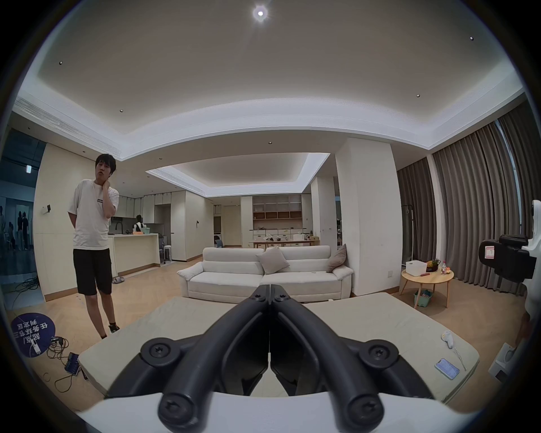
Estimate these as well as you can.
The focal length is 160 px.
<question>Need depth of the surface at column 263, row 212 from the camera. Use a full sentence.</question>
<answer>In this image, the depth of the surface at column 263, row 212 is roughly 565.8 cm.</answer>
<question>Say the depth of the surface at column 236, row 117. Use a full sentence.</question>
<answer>The distance between the lens and the surface at column 236, row 117 is 192.0 cm.</answer>
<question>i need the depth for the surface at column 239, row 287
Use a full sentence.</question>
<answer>The estimated depth of the surface at column 239, row 287 from the camera is 210.4 cm.</answer>
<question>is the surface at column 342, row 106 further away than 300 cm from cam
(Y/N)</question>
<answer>N</answer>
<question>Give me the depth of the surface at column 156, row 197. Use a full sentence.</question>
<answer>Measured from the camera, the surface at column 156, row 197 is 487.7 cm away.</answer>
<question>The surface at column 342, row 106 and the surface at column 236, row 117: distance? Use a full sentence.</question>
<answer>A straight line from the surface at column 342, row 106 to the surface at column 236, row 117 would be 149.2 cm long.</answer>
